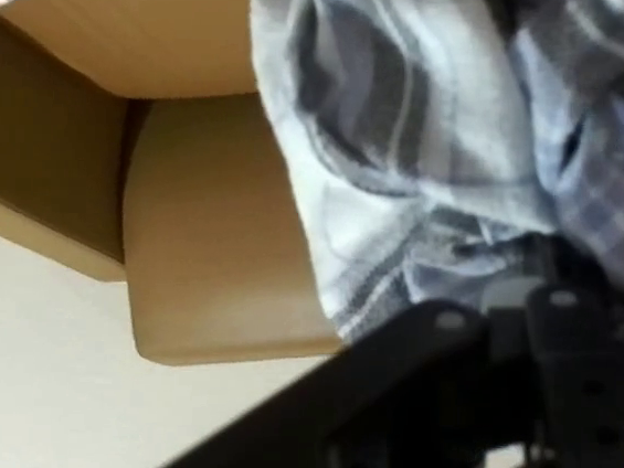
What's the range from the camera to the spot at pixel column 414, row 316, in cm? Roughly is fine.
~12 centimeters.
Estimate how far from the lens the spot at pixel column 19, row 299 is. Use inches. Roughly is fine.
~71 inches.
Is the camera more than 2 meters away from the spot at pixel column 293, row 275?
No.
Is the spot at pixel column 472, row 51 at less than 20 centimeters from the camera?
Yes.
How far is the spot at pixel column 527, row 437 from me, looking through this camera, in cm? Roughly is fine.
~11 centimeters.
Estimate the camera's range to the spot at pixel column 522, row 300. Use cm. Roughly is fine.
~13 centimeters.
